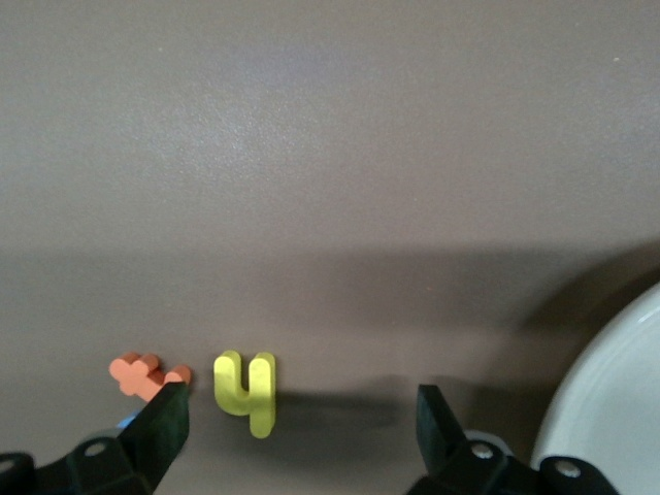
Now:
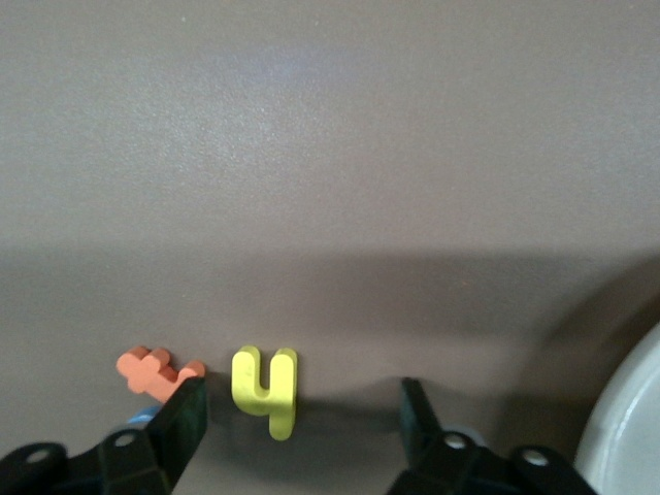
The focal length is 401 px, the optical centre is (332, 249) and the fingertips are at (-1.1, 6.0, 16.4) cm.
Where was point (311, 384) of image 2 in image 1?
[291, 384]
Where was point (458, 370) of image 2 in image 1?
[431, 364]
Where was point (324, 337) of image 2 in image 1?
[301, 340]
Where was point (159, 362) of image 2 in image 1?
[147, 367]
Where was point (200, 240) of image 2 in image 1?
[183, 253]
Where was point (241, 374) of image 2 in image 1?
[223, 378]
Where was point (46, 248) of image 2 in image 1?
[42, 262]
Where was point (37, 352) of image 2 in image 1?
[37, 359]
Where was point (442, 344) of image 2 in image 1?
[417, 340]
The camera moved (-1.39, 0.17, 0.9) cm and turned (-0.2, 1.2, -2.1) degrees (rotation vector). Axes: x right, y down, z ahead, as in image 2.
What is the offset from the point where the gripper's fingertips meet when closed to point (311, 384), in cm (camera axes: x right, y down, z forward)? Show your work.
Same point in image 1: (291, 384)
Lens distortion: small
With the camera's turn undone = (291, 384) rotated by (0.2, -1.2, 2.1) degrees = (278, 381)
Parallax in x = 278 - 311 = -33 px
Pixels from centre = 278 - 332 = -54 px
Depth = (focal length · move right - pixels from centre · move ahead) / parallax = (401 · (-1.39) - (-54) · 0.9) / (-33) = (-557.39 - (-48.6)) / (-33) = -508.79 / (-33) = 15.4 cm
Right of the camera = (x - centre x) · depth / focal length = (311 - 332) · 15.4 / 401 = -0.8 cm
Down from the camera = (y - centre y) · depth / focal length = (384 - 249) · 15.4 / 401 = 5.2 cm
From the fingertips = (right, down, depth) - fingertips = (-0.8, 5.2, 15.4) - (-1.1, 6.0, 16.4) = (0.3, -0.8, -1.0) cm
Between the fingers? yes
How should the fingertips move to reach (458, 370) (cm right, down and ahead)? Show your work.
Same point in image 1: (431, 364)
Lens distortion: small
With the camera's turn undone = (431, 364) rotated by (0.2, -1.2, 2.1) degrees = (418, 365)
Parallax in x = 418 - 458 = -40 px
Pixels from centre = 418 - 332 = 86 px
Depth = (focal length · move right - pixels from centre · move ahead) / parallax = (401 · (-1.39) - 86 · 0.9) / (-40) = (-557.39 - 77.4) / (-40) = -634.79 / (-40) = 15.9 cm
Right of the camera = (x - centre x) · depth / focal length = (458 - 332) · 15.9 / 401 = 5.0 cm
Down from the camera = (y - centre y) · depth / focal length = (370 - 249) · 15.9 / 401 = 4.8 cm
From the fingertips = (right, down, depth) - fingertips = (5.0, 4.8, 15.9) - (-1.1, 6.0, 16.4) = (6.1, -1.2, -0.5) cm
Between the fingers? no
